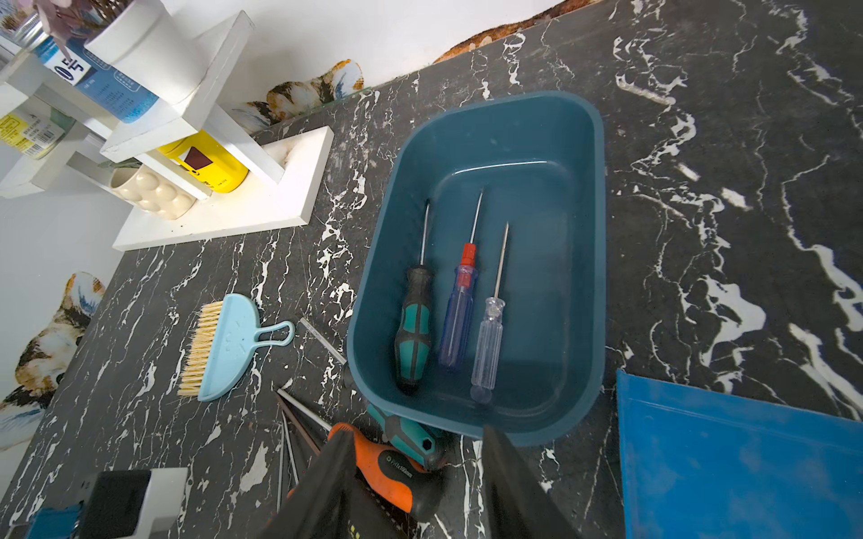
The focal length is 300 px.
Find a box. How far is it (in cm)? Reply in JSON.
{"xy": [551, 153], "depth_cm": 28.1}
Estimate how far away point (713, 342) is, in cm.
19.5
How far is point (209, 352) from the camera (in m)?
0.366
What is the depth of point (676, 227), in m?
0.229
